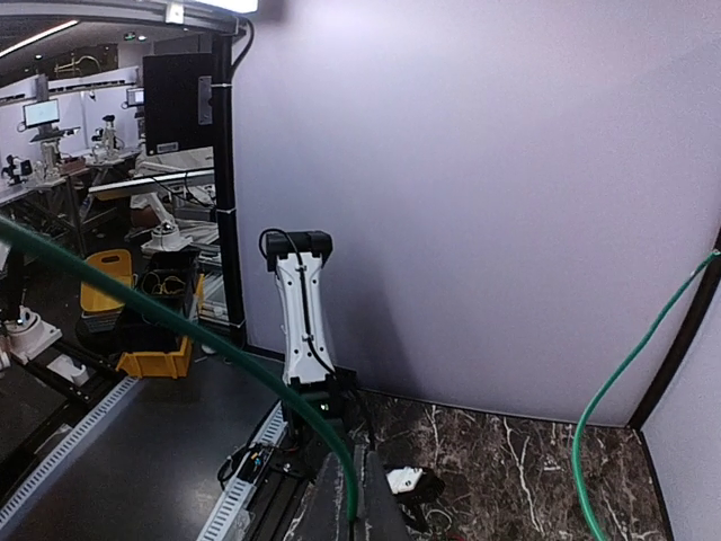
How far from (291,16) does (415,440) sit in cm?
82.3

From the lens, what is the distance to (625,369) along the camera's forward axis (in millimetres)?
692

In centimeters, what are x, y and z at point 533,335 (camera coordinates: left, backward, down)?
(-37.0, -71.6, 12.8)

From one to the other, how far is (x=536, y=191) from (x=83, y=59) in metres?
5.082

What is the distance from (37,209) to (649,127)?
3.864 m

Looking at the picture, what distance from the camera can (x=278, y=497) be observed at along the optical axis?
0.073m

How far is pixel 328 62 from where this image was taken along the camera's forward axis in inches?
23.46

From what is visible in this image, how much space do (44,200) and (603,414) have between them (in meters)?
3.902

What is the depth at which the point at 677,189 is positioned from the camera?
20.13 inches

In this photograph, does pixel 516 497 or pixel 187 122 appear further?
pixel 187 122

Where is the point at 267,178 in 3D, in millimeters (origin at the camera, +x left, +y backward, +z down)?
(160, -725, -181)

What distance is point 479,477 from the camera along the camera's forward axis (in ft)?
2.043

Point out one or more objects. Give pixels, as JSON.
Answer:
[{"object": "green cable", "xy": [224, 351]}]

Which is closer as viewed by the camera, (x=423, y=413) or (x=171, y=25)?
(x=171, y=25)

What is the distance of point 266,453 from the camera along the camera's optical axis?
0.651 metres

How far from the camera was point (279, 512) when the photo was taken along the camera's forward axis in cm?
7.3

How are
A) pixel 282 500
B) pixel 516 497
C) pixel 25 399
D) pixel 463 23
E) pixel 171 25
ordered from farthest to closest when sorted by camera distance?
pixel 25 399, pixel 516 497, pixel 463 23, pixel 171 25, pixel 282 500

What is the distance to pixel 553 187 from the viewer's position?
58.5cm
